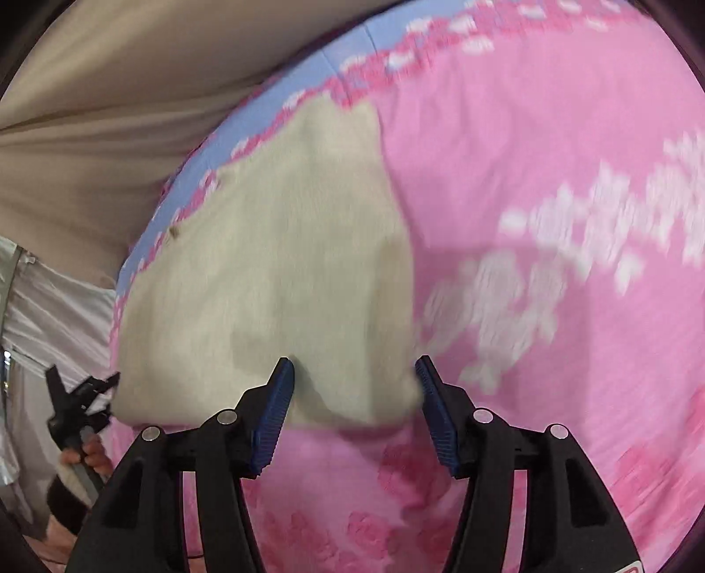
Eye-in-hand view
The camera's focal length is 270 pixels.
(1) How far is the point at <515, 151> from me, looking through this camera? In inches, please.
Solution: 5.0 in
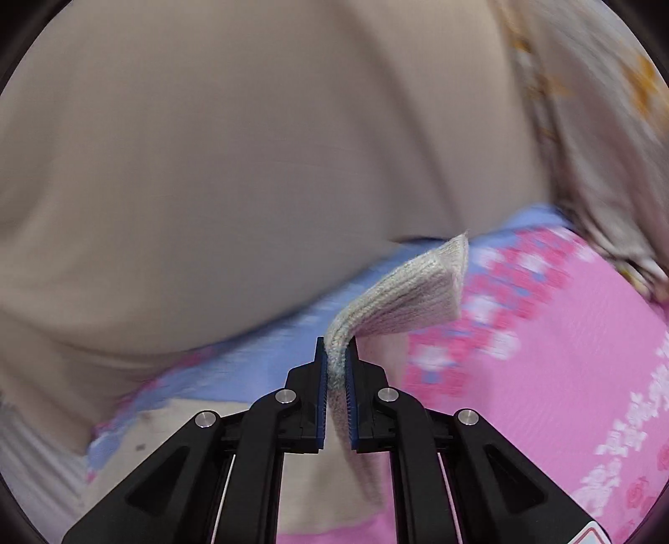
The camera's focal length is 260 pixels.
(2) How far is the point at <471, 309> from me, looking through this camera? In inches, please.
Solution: 12.9 in
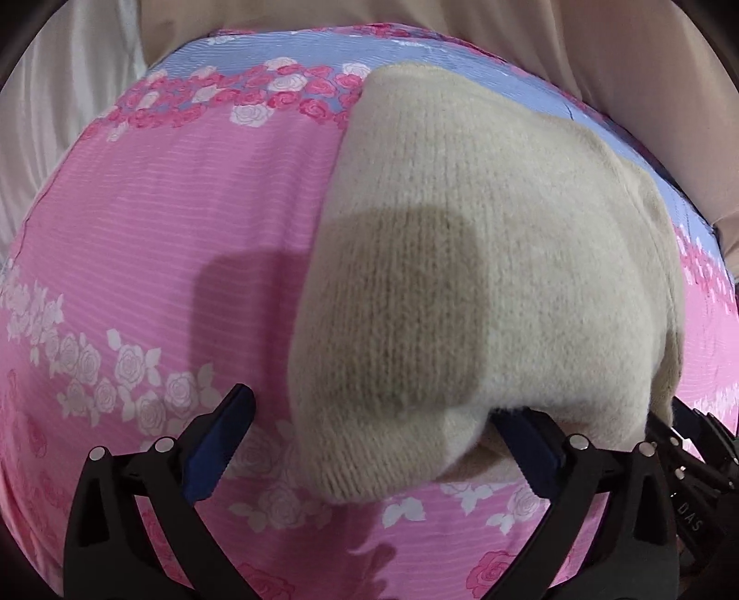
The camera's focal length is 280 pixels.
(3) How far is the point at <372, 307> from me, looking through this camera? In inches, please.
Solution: 2.4 in
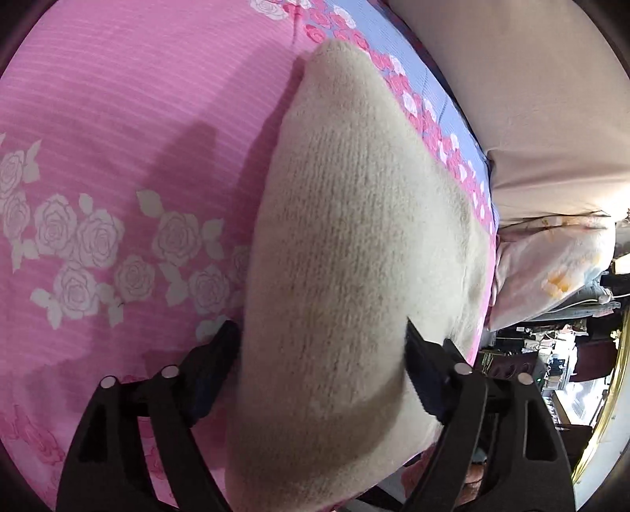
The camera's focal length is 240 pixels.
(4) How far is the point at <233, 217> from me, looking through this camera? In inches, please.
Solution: 4.4 in
